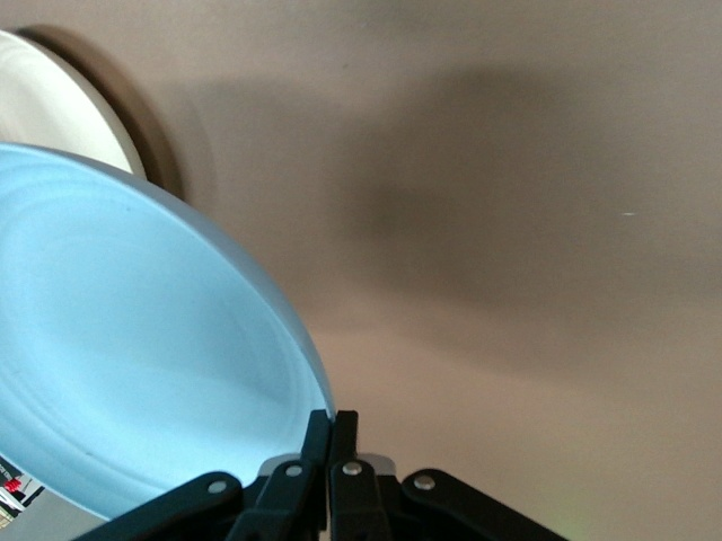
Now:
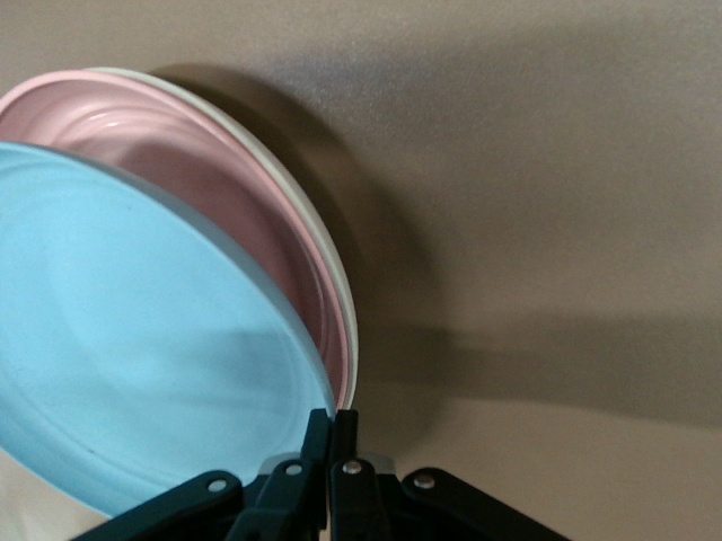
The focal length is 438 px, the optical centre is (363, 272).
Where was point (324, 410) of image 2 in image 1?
on the gripper
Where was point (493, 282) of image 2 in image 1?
[204, 147]
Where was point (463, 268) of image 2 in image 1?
[191, 140]
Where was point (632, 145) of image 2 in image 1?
[232, 81]
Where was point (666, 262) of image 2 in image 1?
[259, 137]
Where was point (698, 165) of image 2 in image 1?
[255, 92]
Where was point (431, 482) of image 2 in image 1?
on the gripper
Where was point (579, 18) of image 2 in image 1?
[199, 22]
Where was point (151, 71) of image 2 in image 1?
[24, 17]
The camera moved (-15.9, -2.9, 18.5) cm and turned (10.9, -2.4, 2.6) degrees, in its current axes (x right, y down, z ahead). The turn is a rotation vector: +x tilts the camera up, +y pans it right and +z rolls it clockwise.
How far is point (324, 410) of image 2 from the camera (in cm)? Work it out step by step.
Same point in image 1: it moves with the camera, so can't triangulate
Depth: about 15.9 cm
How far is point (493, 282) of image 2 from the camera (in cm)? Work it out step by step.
Same point in image 1: (204, 147)
Lens distortion: small
With the camera's turn undone = (204, 147) rotated by (-10.9, 2.4, -2.6) degrees = (226, 241)
Disparity in x = 226 - 493 = -267 px
Pixels from centre = 226 - 363 = -137 px
Depth = (focal length * move right - pixels from centre * move ahead) / disparity = (438 * (-15.9) - (-137) * 18.5) / (-267) = (-6964.2 - (-2534.5)) / (-267) = -4429.7 / (-267) = 16.6 cm
